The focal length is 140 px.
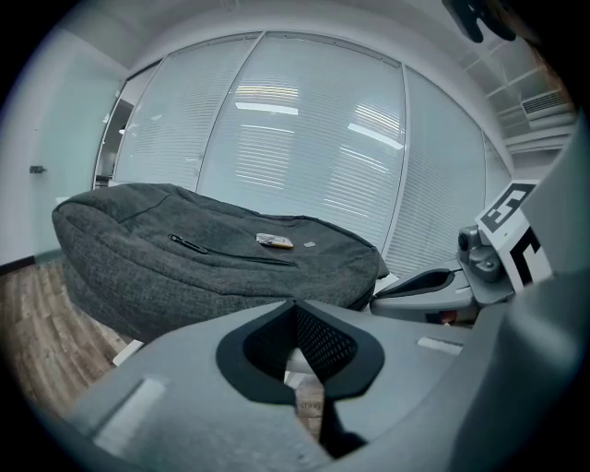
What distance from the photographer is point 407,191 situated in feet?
2.128

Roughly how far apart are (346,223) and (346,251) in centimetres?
49.7

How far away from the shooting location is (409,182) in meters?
0.641

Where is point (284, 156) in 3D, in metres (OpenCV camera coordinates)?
(-0.053, -0.395, 0.655)

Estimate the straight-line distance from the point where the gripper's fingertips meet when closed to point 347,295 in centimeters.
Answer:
4.4

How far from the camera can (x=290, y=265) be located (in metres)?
0.201

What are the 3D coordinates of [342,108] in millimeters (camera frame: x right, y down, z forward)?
(267, -703, 599)

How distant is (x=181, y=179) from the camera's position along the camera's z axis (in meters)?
0.664

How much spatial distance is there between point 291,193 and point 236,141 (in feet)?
1.396

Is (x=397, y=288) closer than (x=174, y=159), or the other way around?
(x=397, y=288)

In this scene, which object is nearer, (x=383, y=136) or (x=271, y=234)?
(x=271, y=234)

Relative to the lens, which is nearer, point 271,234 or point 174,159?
point 271,234

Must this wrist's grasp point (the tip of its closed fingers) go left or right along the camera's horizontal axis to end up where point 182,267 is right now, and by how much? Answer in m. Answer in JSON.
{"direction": "left", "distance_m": 0.097}

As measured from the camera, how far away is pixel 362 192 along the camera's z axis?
2.202 ft

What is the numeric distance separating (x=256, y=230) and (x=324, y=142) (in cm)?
62.8

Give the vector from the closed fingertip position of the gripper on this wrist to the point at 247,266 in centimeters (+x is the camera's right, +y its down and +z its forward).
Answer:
(-5.8, -1.8, 3.1)

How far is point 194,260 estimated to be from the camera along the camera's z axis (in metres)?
0.111

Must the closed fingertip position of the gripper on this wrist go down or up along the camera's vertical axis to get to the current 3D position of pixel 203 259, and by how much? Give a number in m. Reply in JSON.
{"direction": "up", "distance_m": 0.028}

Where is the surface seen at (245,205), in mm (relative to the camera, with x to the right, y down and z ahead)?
(-258, -149, 699)

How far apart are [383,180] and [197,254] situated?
846 millimetres

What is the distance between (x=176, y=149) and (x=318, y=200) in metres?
0.937

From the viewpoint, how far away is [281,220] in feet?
1.269

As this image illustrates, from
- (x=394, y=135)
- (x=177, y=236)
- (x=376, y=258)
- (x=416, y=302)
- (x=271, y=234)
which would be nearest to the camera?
(x=416, y=302)

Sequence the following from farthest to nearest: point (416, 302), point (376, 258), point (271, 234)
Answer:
1. point (271, 234)
2. point (376, 258)
3. point (416, 302)

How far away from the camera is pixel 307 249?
10.77 inches

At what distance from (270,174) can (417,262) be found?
3.376ft

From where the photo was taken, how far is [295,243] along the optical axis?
29.3 cm
